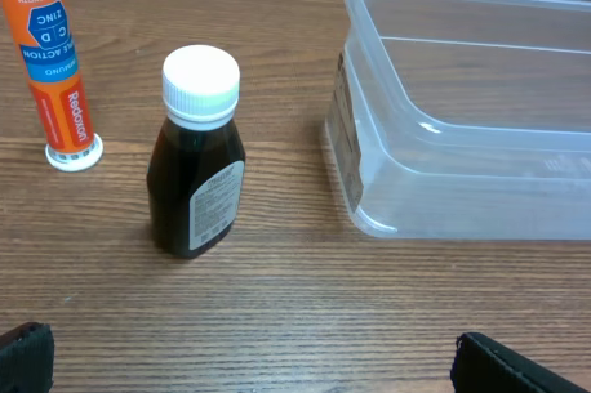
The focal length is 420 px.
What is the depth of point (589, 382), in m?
0.218
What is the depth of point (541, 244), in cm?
27.2
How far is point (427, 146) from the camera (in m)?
0.183
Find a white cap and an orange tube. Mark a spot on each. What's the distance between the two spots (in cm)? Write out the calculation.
White cap: at (200, 71), depth ≈ 15.7 cm
Orange tube: at (57, 102), depth ≈ 22.1 cm
Difference in the image plane ≈ 8.4 cm
Depth difference = 22.1 − 15.7 = 6.4 cm
Straight-line distance = √(difference in the image plane² + depth difference²) = √(8.4² + 6.4²) = 10.6 cm
